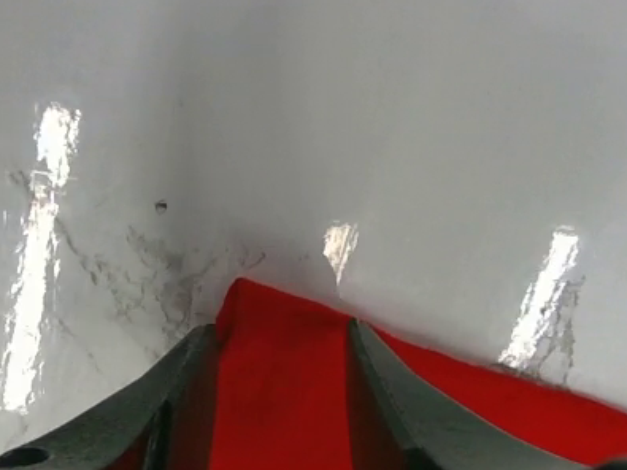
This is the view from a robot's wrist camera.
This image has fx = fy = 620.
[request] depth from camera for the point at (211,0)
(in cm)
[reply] ~13.5 centimetres
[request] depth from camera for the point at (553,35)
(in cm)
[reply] ~15.1 centimetres
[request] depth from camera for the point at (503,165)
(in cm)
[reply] ~15.9 centimetres
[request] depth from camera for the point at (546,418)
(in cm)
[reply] ~18.2 centimetres
